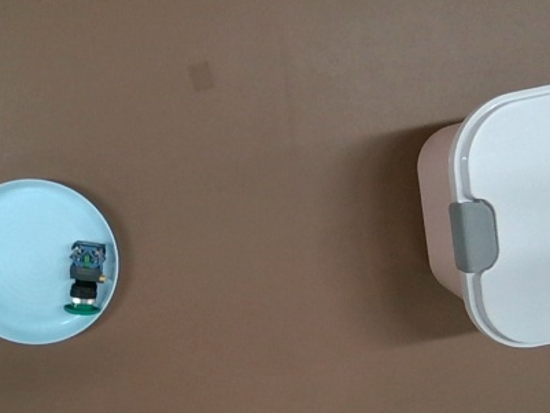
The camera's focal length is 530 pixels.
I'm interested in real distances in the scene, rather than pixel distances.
point (218, 190) ↔ point (169, 103) distance = 11.0 cm
range point (22, 372) to point (76, 148) = 26.6 cm
point (58, 350) depth estimate = 58.3 cm
point (169, 103) depth estimate = 58.4 cm
depth at point (22, 372) = 57.8 cm
distance camera to point (176, 25) = 57.9 cm
